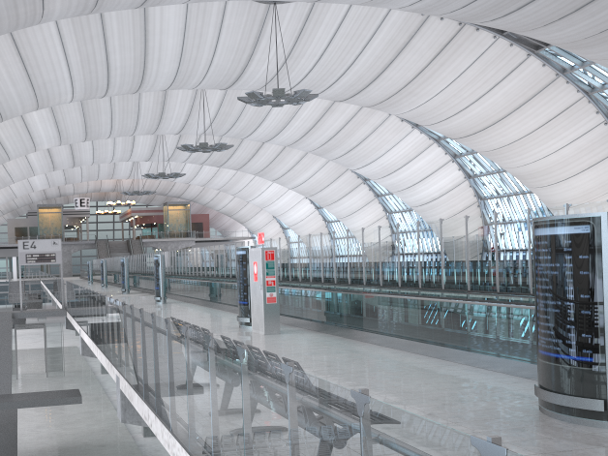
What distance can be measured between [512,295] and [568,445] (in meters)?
6.54

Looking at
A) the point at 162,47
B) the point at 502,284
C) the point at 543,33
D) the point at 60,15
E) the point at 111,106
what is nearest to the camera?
the point at 502,284

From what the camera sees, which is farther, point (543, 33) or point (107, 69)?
point (107, 69)

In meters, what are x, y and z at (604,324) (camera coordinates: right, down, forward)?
(2.60, 0.84, 7.55)

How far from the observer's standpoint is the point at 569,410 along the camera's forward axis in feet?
25.7

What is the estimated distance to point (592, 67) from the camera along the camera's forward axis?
4749 centimetres

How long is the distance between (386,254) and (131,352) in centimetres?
880

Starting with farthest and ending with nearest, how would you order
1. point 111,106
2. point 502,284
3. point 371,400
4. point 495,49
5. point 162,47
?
point 111,106 → point 495,49 → point 162,47 → point 502,284 → point 371,400

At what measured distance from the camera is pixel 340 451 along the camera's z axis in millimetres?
3543

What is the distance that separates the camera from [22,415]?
37068mm

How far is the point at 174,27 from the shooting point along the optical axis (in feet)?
142

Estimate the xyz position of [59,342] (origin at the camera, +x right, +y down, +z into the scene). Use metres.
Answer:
(-14.51, 6.78, 50.06)

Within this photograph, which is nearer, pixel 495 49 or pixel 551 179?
pixel 495 49

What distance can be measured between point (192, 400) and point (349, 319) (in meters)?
10.0

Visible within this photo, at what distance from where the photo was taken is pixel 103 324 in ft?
48.9

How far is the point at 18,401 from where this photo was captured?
23.0 meters

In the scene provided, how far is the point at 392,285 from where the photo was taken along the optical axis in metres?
18.4

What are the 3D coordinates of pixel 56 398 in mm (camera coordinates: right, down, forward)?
(-6860, 4725, 23323)

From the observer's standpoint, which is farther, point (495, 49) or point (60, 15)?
point (495, 49)

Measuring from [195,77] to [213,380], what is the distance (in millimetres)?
44358

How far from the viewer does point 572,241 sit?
7.79m

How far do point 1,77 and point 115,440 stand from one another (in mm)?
20498

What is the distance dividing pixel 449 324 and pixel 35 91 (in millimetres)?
37014
